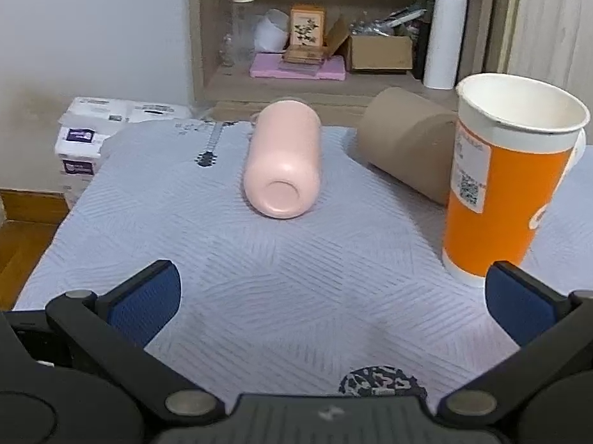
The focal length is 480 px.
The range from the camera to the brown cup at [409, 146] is 391 mm.
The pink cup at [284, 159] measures 59 mm across.
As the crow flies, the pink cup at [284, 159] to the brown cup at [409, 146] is 106 mm.
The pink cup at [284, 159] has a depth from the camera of 356 mm.
